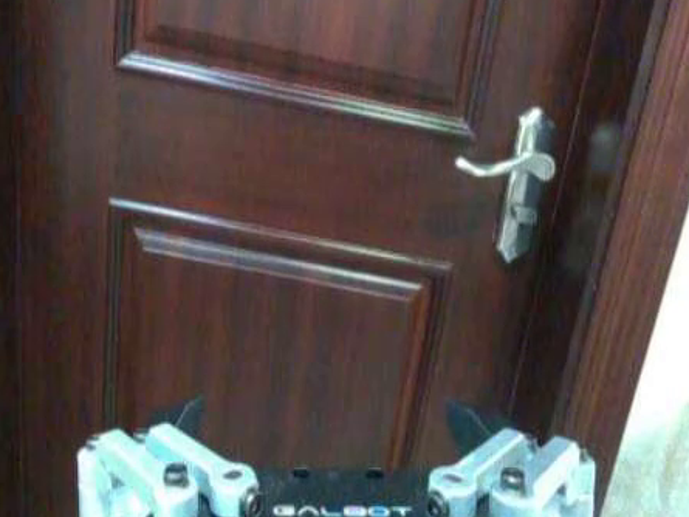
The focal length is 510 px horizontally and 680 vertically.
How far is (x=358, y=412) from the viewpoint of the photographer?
0.725 metres

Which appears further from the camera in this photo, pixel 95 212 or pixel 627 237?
pixel 95 212

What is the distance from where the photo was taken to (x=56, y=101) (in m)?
0.579

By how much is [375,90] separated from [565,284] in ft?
0.952

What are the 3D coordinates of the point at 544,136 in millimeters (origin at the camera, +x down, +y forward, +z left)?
(-113, 641, -244)

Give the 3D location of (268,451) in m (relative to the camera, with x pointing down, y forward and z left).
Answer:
(0.210, 0.729, 0.113)

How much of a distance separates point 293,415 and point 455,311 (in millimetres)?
251

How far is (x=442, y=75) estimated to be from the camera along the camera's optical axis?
2.037 feet

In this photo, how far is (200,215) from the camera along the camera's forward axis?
25.02 inches

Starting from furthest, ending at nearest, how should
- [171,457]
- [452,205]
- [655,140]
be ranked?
[452,205] → [655,140] → [171,457]

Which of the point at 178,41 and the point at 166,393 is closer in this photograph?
the point at 178,41

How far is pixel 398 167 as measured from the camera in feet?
2.117

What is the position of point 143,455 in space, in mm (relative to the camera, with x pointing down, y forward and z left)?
(48, 160, 66)

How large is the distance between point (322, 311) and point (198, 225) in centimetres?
18.6

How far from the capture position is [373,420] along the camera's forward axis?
0.729 m

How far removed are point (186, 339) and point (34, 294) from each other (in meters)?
0.205

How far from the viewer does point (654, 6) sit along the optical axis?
0.530 metres

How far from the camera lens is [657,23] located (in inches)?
20.76

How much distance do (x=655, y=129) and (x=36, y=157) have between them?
2.310ft

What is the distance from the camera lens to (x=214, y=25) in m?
0.579

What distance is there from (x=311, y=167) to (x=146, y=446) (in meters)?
0.492

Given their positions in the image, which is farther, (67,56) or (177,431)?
(67,56)

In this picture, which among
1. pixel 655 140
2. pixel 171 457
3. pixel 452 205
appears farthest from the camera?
pixel 452 205
